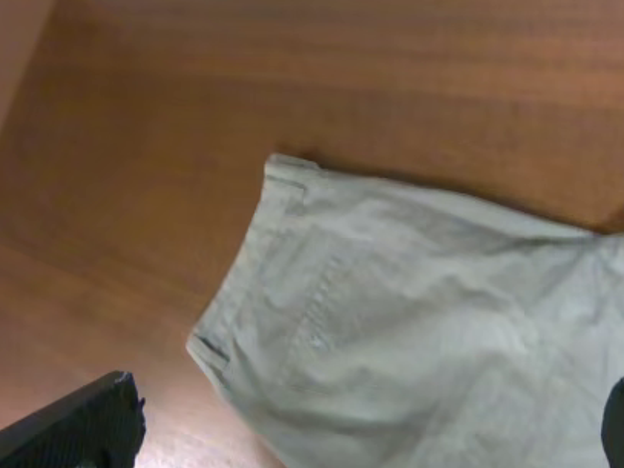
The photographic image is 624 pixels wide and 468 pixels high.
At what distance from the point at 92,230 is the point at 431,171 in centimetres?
44.5

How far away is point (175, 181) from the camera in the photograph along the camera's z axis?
0.607m

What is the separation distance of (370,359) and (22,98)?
28.76 inches

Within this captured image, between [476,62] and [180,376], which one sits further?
[180,376]

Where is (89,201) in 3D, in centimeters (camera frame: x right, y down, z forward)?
(-28.4, -4.3, 67.9)

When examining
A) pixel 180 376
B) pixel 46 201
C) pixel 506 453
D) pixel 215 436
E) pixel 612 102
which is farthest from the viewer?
pixel 46 201

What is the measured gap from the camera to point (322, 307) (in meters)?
0.443

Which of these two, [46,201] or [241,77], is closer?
[241,77]

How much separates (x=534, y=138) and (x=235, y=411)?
35.5cm

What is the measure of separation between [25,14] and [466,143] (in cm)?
75.8

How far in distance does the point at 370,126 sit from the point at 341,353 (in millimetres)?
219

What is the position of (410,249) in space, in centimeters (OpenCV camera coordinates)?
(8.2, 1.2, 40.4)

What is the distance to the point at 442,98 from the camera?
0.452m

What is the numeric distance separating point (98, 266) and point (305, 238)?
12.07 inches

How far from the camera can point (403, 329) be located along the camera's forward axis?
396 millimetres

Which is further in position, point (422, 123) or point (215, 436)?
point (215, 436)

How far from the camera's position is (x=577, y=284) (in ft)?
1.105

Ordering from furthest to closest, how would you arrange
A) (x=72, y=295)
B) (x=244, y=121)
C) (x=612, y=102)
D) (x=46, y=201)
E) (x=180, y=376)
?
(x=46, y=201) > (x=72, y=295) > (x=244, y=121) > (x=180, y=376) > (x=612, y=102)

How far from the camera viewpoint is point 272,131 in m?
0.551

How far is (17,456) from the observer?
0.069 m

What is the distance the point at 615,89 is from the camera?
373 millimetres

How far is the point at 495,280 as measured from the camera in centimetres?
36.3

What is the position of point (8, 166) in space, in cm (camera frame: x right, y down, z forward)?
(-45.2, -10.3, 80.1)
